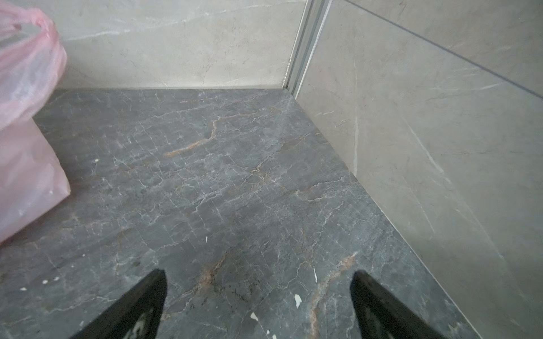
How much should the hand move in the plane at right angles to the fingers to point right at the pale-pink plastic bag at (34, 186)?
left: 192 mm, up: 2 mm
What's the along-axis gap between the gripper tips and the pale-pink plastic bag?
about 80 mm
